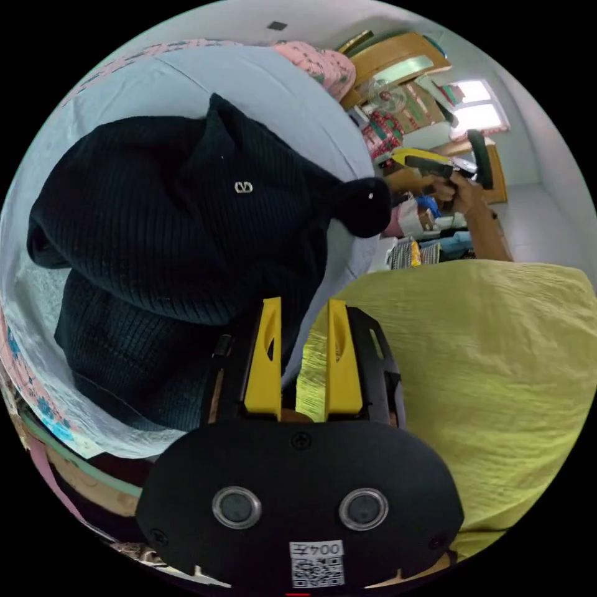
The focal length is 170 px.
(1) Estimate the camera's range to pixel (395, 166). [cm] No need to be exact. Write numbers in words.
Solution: two hundred twenty centimetres
